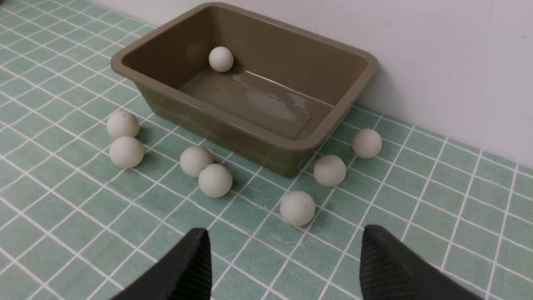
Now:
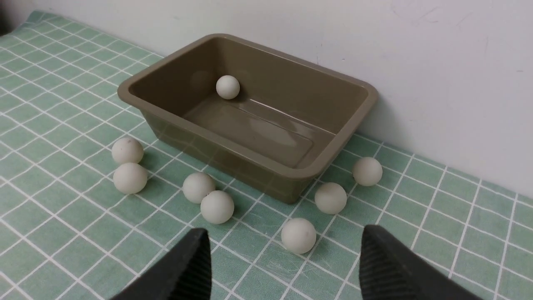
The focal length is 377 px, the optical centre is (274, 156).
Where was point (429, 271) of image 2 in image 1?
on the gripper
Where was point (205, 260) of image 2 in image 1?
on the gripper
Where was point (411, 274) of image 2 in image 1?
on the gripper
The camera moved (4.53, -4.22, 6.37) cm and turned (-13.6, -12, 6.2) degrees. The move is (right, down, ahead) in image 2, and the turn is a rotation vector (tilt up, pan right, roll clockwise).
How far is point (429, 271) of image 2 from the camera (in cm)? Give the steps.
Match in image 1: it moves with the camera, so can't triangulate
Depth by eye ~ 8.7 cm
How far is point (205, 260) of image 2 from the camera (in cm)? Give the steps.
Match in image 1: it moves with the camera, so can't triangulate
Depth by eye ~ 10.7 cm
